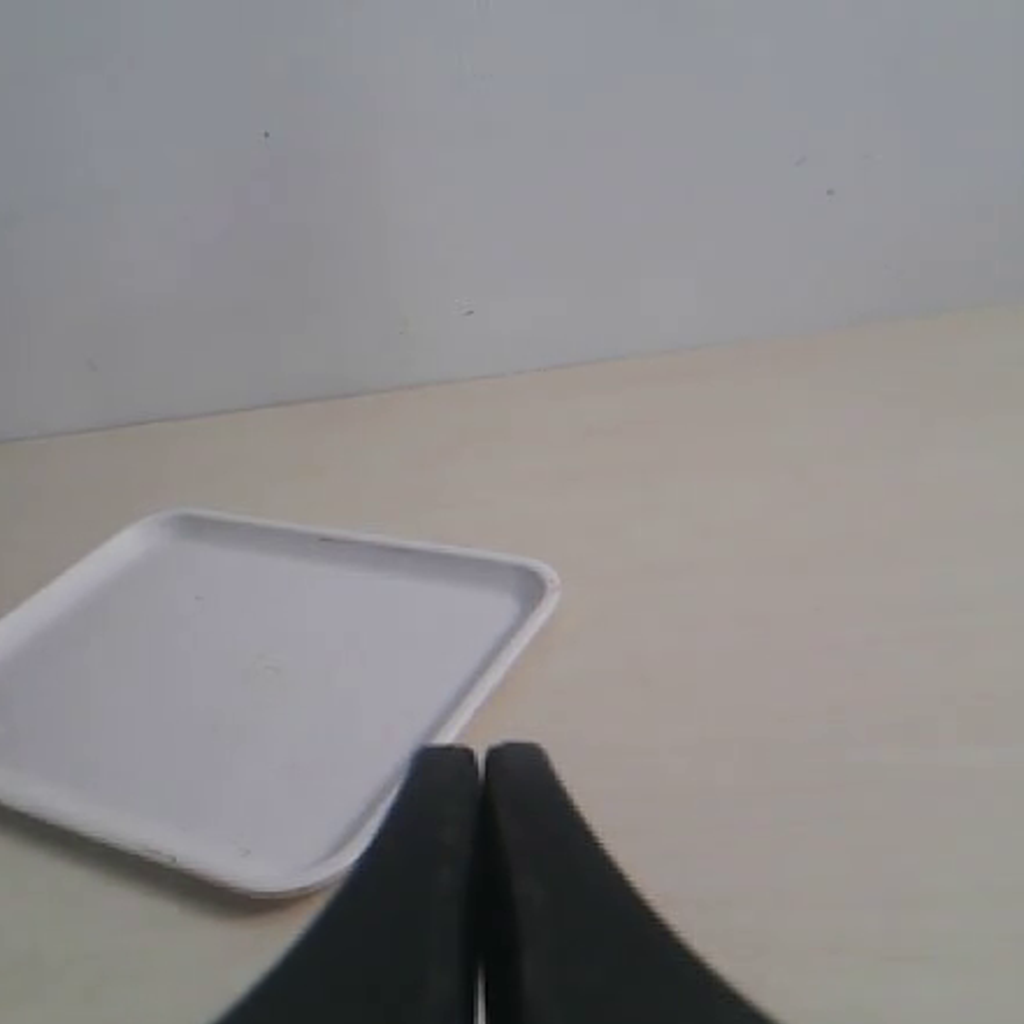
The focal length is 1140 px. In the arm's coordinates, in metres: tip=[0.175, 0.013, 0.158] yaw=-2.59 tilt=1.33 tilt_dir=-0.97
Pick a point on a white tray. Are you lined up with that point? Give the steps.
White tray: pixel (212, 702)
Going straight down, the gripper lands: below the picture
Offset right in the picture: about -0.152 m
Offset up in the picture: about 0.270 m
Picture right, in the arm's axes = (cos(yaw), sin(yaw)) = (cos(-2.59), sin(-2.59)) = (-0.852, -0.524)
Picture up, in the arm's axes = (-sin(yaw), cos(yaw)) = (0.524, -0.852)
Move = offset right * picture right + offset up * picture up = -0.152 * (-0.852, -0.524) + 0.270 * (0.524, -0.852) = (0.271, -0.150) m
New position = tip + move = (0.175, 0.013) + (0.271, -0.150) = (0.446, -0.137) m
Distance to move = sqrt(0.271^2 + (-0.150)^2) = 0.310 m
Lined up (within 0.02 m)? 0.310 >= 0.02, so no
